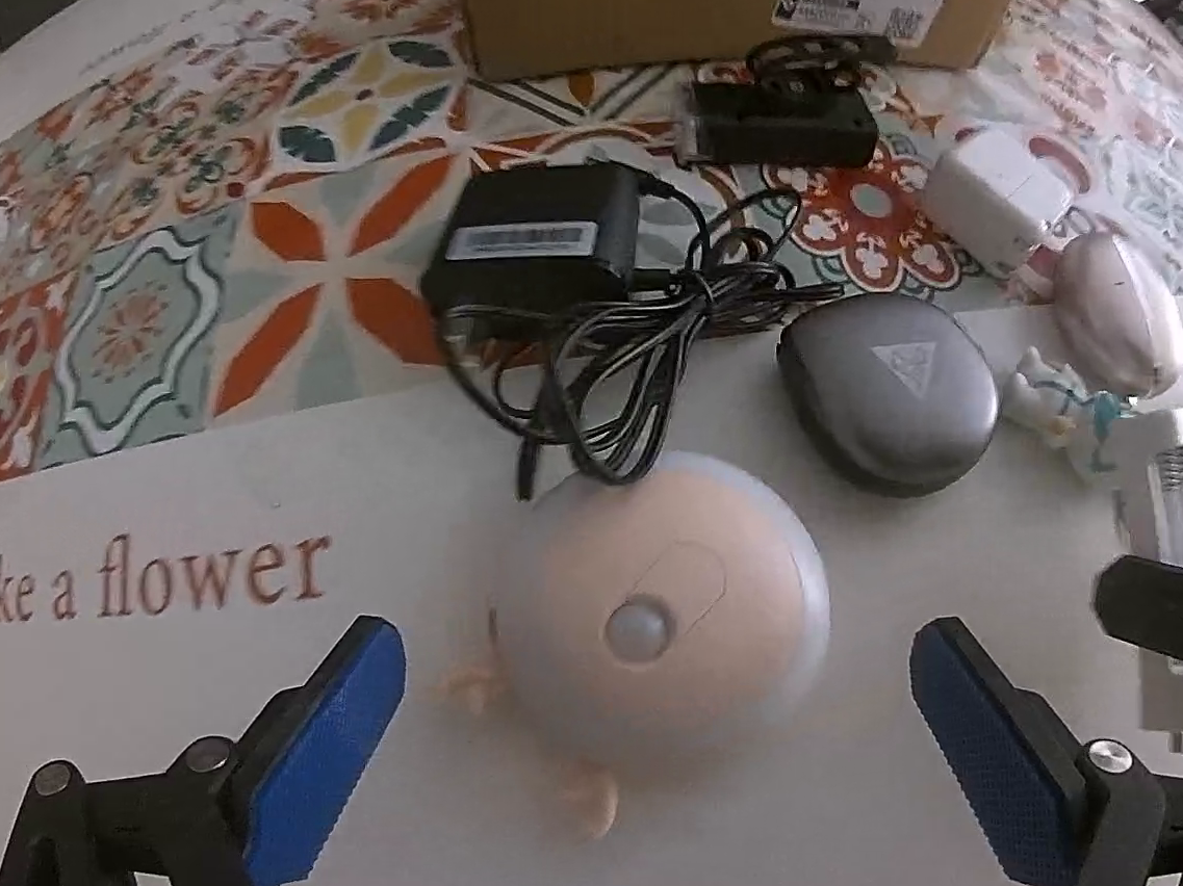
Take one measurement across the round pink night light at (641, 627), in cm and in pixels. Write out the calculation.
True span ≈ 7.1 cm
Opposite edges: (535, 731), (777, 495)
Span in pixels = √((777 - 535)² + (731 - 495)²) = 338 px
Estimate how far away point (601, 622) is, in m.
0.116
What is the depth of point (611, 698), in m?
0.114
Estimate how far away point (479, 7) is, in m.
0.185
